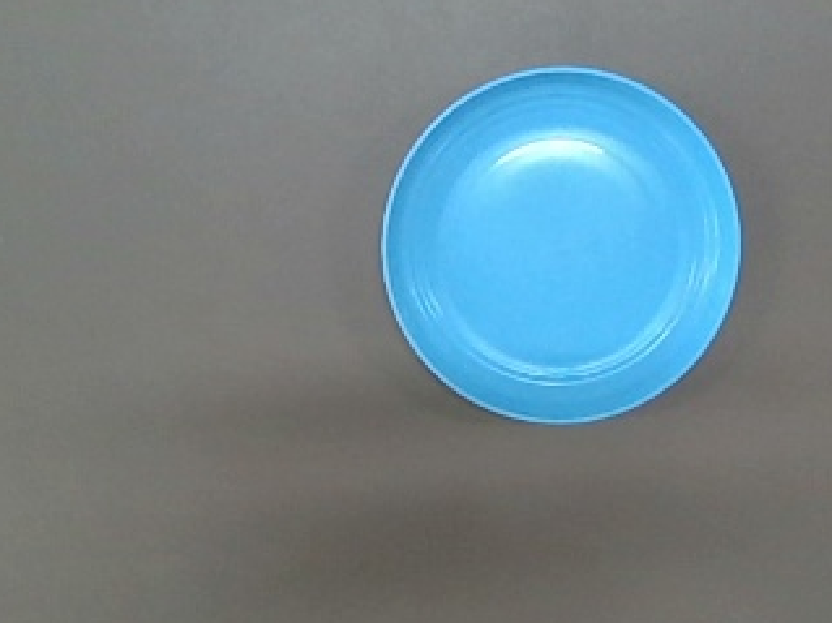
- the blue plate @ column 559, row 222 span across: 195 mm.
